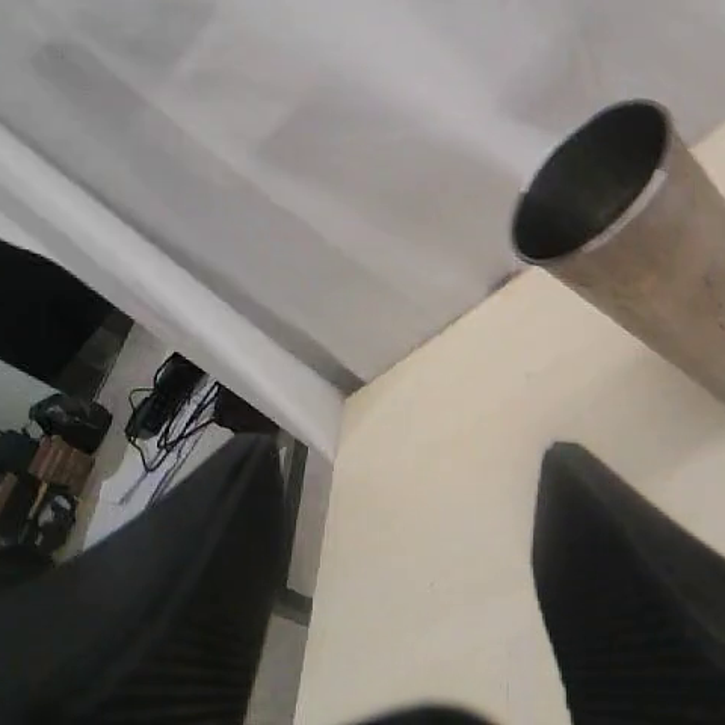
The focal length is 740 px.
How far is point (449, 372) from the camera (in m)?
0.635
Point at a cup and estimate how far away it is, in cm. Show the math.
Location: (665, 248)
Endpoints: (628, 331), (723, 197)
Size in pixels = √((723 − 628)² + (331 − 197)²) = 164 px
Actual size ≈ 7.1 cm
Distance from the camera = focal length × actual size ÷ size in pixels = 740 × 7.1 ÷ 164 = 32.0 cm
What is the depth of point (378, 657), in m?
0.496
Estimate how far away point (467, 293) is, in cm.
62.2
